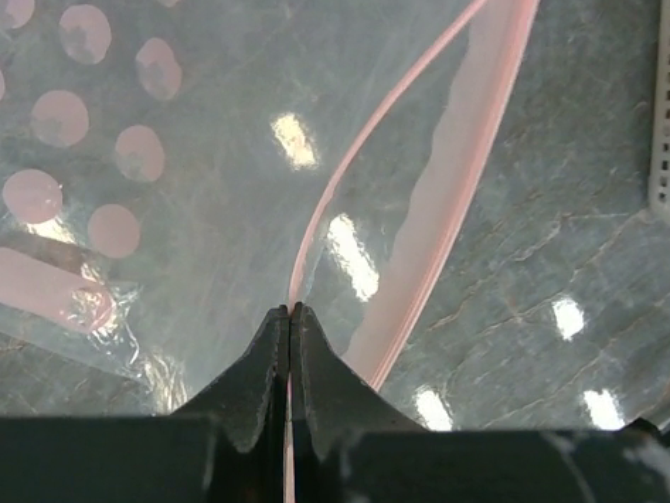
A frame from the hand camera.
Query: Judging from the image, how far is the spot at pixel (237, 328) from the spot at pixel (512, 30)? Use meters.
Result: 0.231 m
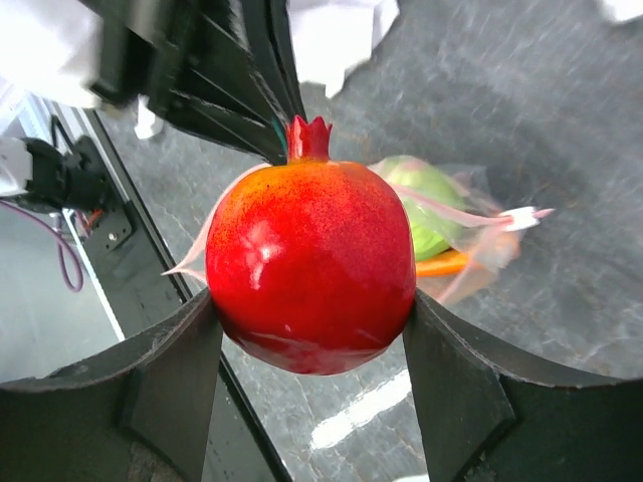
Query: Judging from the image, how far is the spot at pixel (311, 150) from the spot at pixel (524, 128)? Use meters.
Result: 0.356 m
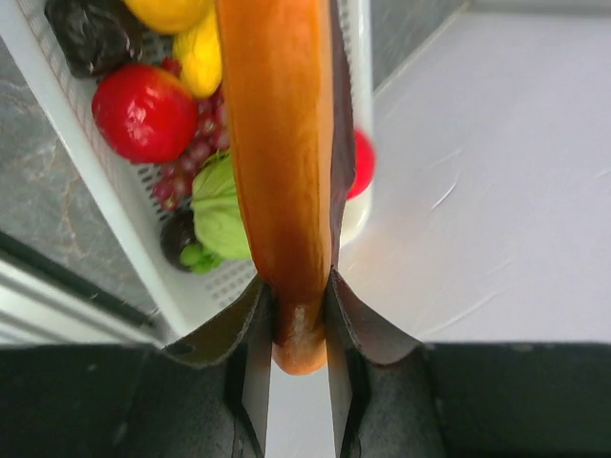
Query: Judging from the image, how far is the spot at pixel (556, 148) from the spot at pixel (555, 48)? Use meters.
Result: 0.186 m
